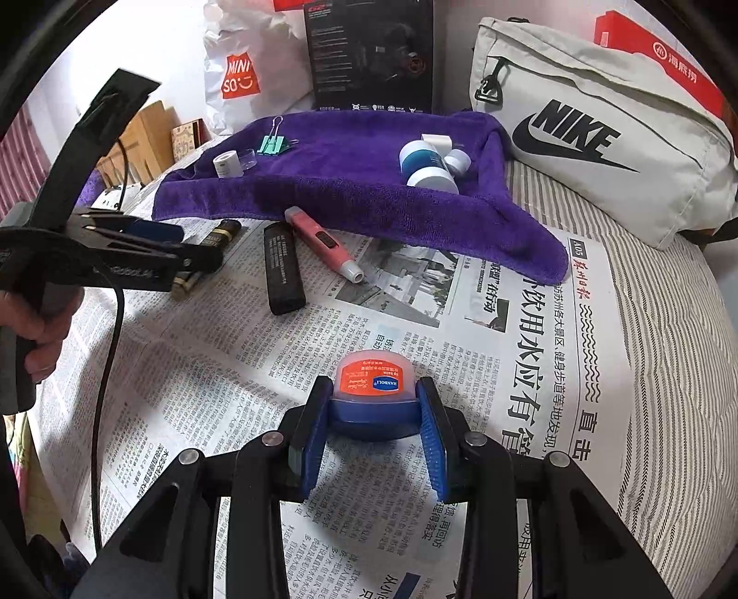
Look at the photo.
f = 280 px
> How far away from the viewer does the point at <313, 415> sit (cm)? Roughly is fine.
About 9 cm from the camera.
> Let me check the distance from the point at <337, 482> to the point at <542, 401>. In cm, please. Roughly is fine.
I'd say 10 cm.
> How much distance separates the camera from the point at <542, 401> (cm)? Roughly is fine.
Roughly 11 cm from the viewpoint.
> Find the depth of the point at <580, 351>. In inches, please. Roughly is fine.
Maybe 5 in.
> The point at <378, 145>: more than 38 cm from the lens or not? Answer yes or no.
No
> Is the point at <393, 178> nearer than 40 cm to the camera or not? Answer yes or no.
Yes
